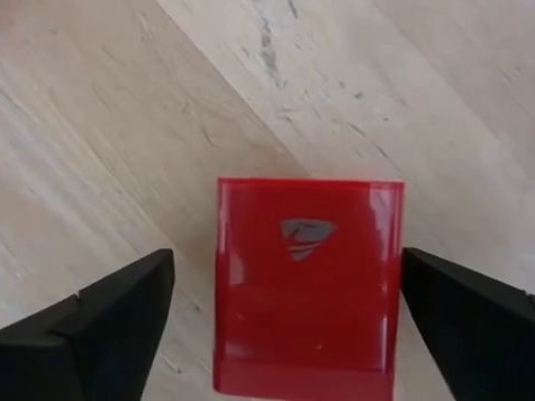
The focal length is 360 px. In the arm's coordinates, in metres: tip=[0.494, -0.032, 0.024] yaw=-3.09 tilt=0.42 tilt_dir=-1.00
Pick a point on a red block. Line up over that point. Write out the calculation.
Red block: pixel (308, 282)
Going straight down, the gripper lands at: (286, 261)
Error right in the picture ≈ 0.008 m
Error up in the picture ≈ -0.001 m
Picture right, in the arm's axes = (cos(yaw), sin(yaw)) = (cos(-3.09), sin(-3.09)) = (-0.999, -0.052)
Picture up, in the arm's axes = (-sin(yaw), cos(yaw)) = (0.052, -0.999)
Move = error right × picture right + error up × picture up = 0.008 × (-0.999, -0.052) + (-0.001) × (0.052, -0.999) = (-0.008, 0.001) m
New position = tip + move = (0.494, -0.032) + (-0.008, 0.001) = (0.486, -0.031) m
Distance to move = √((-0.008)² + 0.001²) = 0.008 m
Lined up before moving (within 0.02 m)? 0.008 < 0.02, so yes
